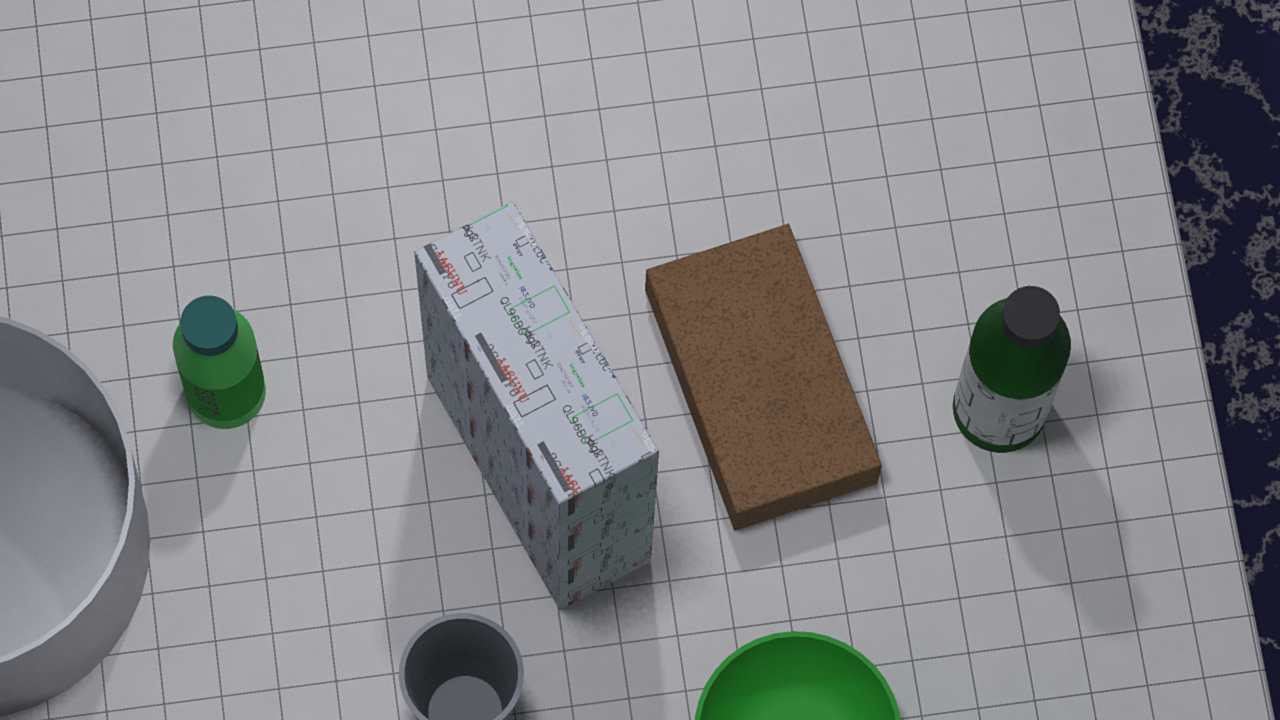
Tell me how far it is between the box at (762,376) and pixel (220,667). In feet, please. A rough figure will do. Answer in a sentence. My estimate is 1 ft.
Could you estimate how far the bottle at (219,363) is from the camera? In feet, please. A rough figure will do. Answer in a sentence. The bottle at (219,363) sits about 7 ft away.
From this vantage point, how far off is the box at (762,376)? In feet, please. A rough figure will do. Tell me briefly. Around 7 ft.
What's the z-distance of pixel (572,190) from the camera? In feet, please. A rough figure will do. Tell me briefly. Around 8 ft.
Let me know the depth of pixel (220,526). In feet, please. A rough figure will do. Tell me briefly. About 7 ft.
